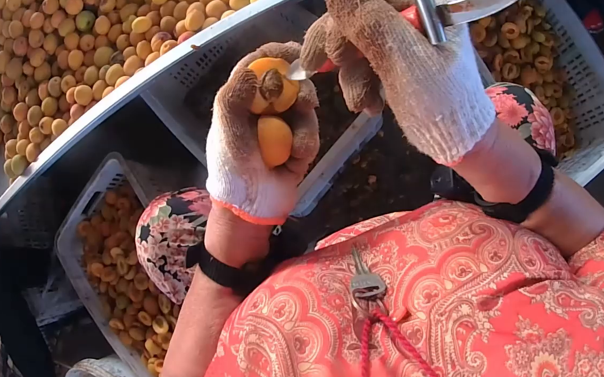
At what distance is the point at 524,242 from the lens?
7.44 inches

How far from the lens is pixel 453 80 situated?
0.471ft

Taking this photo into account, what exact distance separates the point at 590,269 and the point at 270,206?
259 millimetres

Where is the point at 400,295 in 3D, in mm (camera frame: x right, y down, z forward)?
(65, 75, 208)

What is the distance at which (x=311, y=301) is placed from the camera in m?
0.217

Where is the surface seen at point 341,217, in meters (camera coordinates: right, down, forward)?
(0.098, 0.074, 0.822)

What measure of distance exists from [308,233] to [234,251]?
0.586m

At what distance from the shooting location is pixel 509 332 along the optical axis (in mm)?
145

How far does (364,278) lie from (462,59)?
0.547ft

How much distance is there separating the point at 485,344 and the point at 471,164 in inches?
4.20

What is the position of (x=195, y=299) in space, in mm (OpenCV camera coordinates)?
(-98, 101, 272)

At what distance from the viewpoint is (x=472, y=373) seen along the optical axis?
14.2 centimetres

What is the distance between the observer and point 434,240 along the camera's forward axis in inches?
8.47

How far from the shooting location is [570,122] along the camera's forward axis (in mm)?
657

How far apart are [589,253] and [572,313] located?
9.1 cm

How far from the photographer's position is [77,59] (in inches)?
19.32

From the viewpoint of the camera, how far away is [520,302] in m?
0.157

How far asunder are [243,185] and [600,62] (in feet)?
2.711
